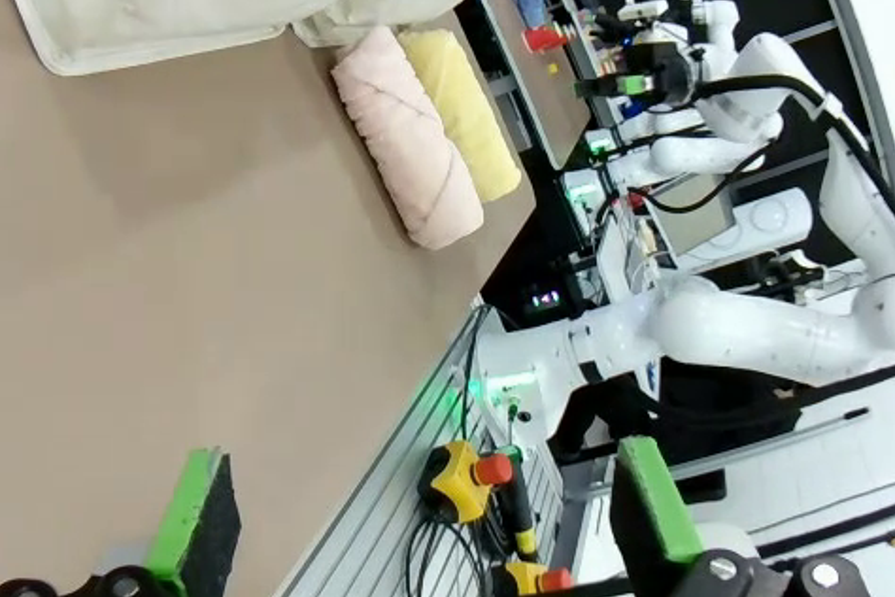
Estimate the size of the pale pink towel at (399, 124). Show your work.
True span ≈ 20.5 cm
Opposite edges: (360, 45), (457, 239)
Span in pixels = √((457 - 360)² + (239 - 45)²) = 217 px
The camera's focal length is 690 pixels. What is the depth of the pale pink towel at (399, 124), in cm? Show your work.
Distance from the camera = focal length · true span / span in pixels = 690 · 20.5 / 217 = 65.2 cm
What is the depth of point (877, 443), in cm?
253.9
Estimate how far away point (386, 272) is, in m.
0.613
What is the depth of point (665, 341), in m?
0.917
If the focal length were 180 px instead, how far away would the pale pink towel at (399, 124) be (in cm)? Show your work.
Distance from the camera = focal length · true span / span in pixels = 180 · 20.5 / 217 = 17.0 cm
